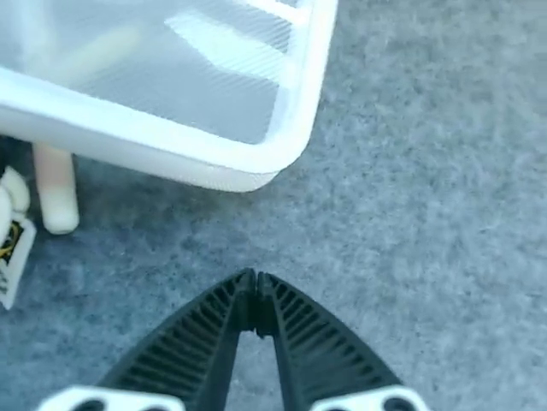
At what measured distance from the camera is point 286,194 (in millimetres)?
149

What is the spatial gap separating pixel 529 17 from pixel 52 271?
0.751 feet

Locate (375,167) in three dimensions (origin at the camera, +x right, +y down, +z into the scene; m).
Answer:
(0.037, -0.015, 0.155)

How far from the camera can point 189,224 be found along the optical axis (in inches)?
5.62

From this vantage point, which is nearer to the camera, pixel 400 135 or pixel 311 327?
pixel 311 327

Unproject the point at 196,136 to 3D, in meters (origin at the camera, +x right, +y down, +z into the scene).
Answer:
(-0.027, -0.021, 0.118)

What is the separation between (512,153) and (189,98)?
0.442 feet

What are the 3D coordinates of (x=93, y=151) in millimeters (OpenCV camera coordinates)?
(-60, -17, 121)

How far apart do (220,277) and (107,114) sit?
0.066m

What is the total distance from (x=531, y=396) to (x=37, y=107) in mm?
189

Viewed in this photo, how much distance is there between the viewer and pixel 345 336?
0.311 feet

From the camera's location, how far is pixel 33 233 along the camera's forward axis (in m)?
0.135

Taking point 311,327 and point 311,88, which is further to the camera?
point 311,88

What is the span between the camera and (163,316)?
13.6 cm

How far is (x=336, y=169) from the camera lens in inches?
6.02

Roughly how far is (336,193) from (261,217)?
3.1cm

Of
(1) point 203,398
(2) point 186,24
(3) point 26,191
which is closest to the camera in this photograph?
(1) point 203,398

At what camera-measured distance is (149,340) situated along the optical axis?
9.1cm

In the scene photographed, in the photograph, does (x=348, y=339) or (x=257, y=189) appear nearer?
(x=348, y=339)

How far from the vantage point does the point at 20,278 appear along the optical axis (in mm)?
133

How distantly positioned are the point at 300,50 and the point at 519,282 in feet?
0.414

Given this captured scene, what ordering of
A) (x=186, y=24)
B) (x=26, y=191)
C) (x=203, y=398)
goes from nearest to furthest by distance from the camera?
1. (x=203, y=398)
2. (x=26, y=191)
3. (x=186, y=24)

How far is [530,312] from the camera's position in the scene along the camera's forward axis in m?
0.147
